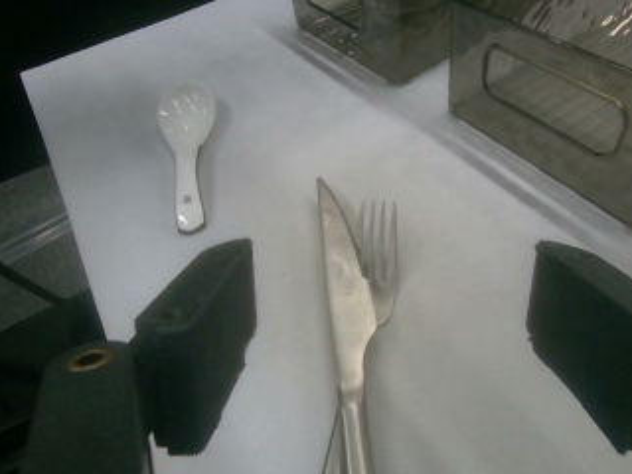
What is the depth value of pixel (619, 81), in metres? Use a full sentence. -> The range from the camera to pixel (619, 81) is 0.168 m.
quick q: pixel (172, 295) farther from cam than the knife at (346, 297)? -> no
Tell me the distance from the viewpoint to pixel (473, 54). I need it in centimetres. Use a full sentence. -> From the viewpoint of this photo, pixel (473, 54) is 23.5 cm away.
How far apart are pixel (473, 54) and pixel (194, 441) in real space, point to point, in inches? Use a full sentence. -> Pixel (473, 54) and pixel (194, 441) sit about 9.4 in from each other.
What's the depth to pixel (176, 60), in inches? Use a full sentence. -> Pixel (176, 60) is at a depth of 15.8 in.
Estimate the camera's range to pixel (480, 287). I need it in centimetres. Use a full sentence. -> Pixel (480, 287) has a depth from the camera of 20.1 cm.
